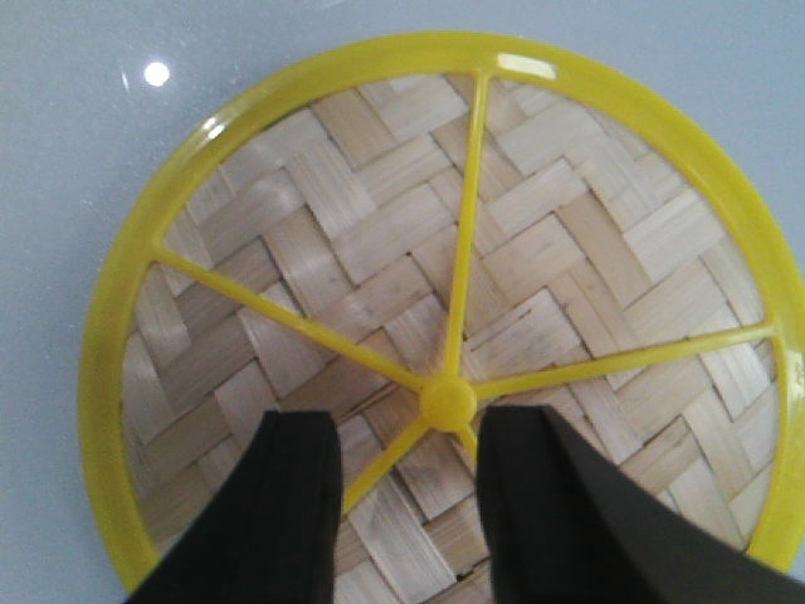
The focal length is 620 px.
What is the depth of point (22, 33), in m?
0.220
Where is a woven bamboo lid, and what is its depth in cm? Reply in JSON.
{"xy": [608, 307], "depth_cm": 17.1}
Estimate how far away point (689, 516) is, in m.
0.172
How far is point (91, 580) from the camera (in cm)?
20.2
